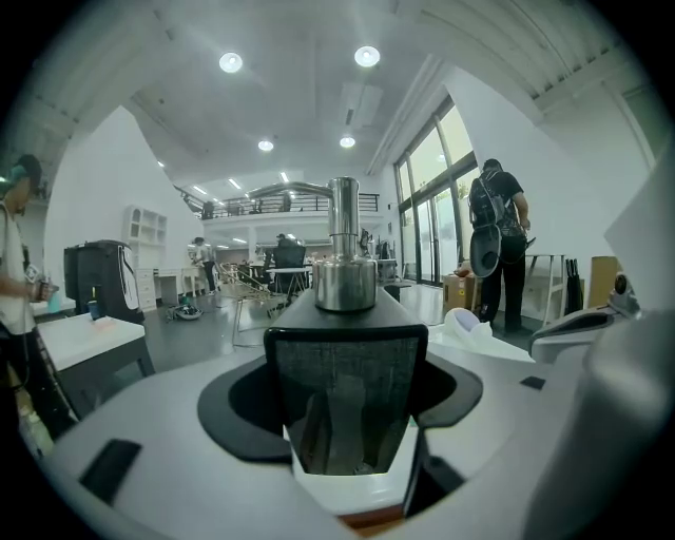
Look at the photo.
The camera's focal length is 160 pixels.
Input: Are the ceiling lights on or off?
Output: The ceiling lights are on.
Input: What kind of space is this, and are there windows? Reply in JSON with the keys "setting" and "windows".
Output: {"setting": "large indoor room with white walls and desks", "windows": true}
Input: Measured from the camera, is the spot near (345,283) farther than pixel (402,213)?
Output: no
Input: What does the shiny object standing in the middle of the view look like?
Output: a silver metal cylinder with a long spout
